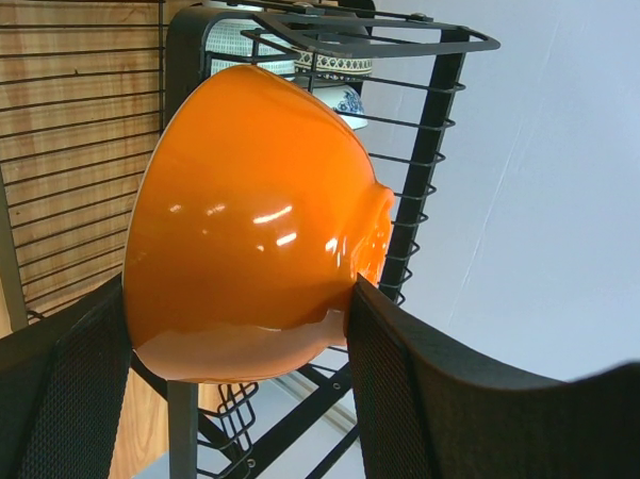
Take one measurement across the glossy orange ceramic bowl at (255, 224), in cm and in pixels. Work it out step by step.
Physical span ≈ 6.2 cm
Edge pixels: (140, 187), (350, 292)
Span in the image = √((350 - 140)² + (292 - 187)²) = 235 px
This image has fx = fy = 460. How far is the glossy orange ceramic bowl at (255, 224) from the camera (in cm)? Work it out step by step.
Distance = focal length × physical span / span in the image = 460 × 6.2 / 235 = 12.1 cm
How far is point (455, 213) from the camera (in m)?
0.594
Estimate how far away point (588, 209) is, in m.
0.492
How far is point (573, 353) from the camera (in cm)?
54.2
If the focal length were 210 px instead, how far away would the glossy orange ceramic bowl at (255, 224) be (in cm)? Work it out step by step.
Distance = focal length × physical span / span in the image = 210 × 6.2 / 235 = 5.5 cm
